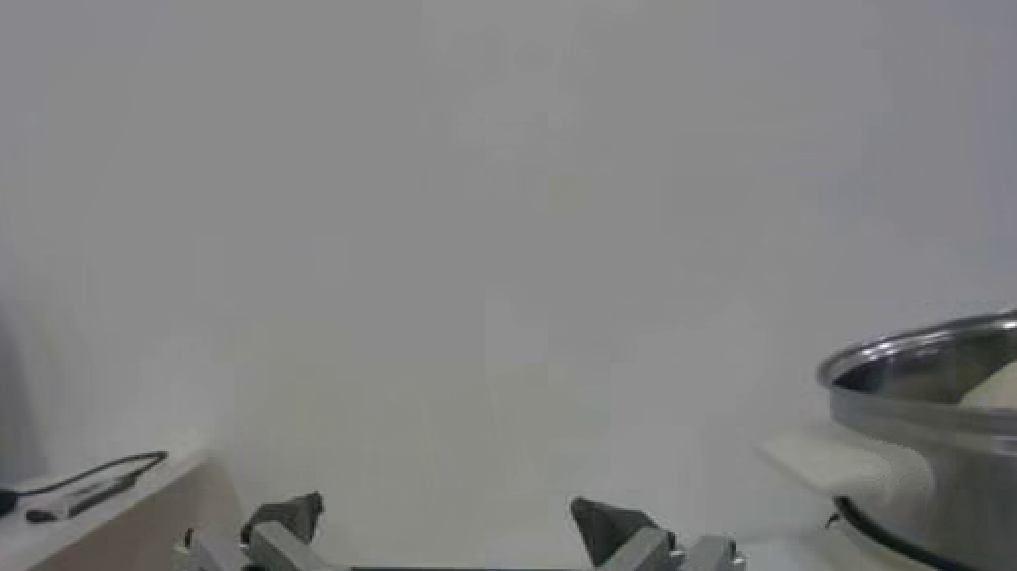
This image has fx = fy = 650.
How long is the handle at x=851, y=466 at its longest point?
7.6cm
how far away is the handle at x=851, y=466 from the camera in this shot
29.3cm
